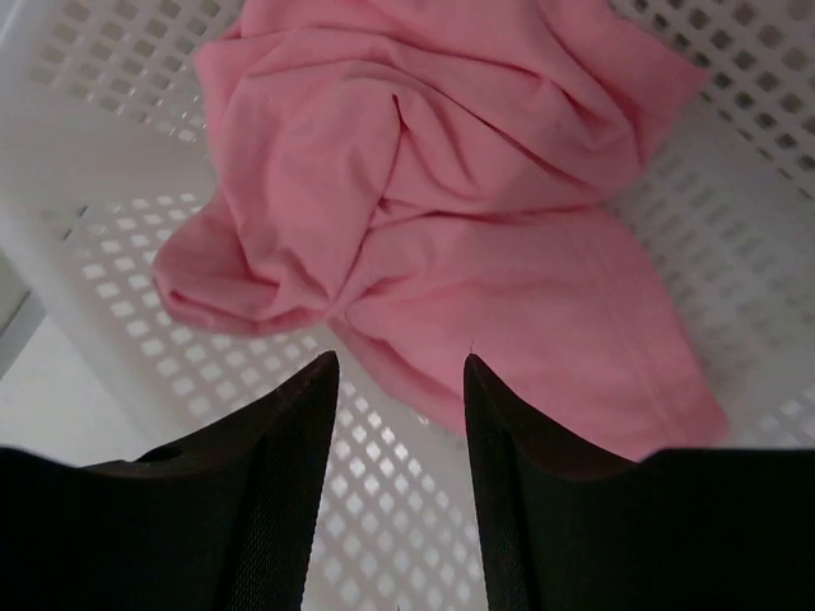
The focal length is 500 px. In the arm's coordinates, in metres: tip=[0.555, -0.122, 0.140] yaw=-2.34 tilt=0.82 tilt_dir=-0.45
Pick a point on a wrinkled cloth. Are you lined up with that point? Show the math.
Wrinkled cloth: at (420, 155)
Going straight down, the gripper lands at: (466, 326)
Gap right in the picture ~ -0.016 m
Gap up in the picture ~ 0.074 m
Picture right, in the arm's axes = (cos(yaw), sin(yaw)) = (cos(-2.34), sin(-2.34)) = (-0.696, -0.718)
Picture up, in the arm's axes = (-sin(yaw), cos(yaw)) = (0.718, -0.696)
Move = gap right * picture right + gap up * picture up = -0.016 * (-0.696, -0.718) + 0.074 * (0.718, -0.696) = (0.064, -0.040) m
Goal = tip + move = (0.555, -0.122) + (0.064, -0.040) = (0.619, -0.162) m
Distance to move = sqrt(0.064**2 + (-0.040)**2) = 0.075 m
Lined up (within 0.02 m)? 0.075 >= 0.02, so no
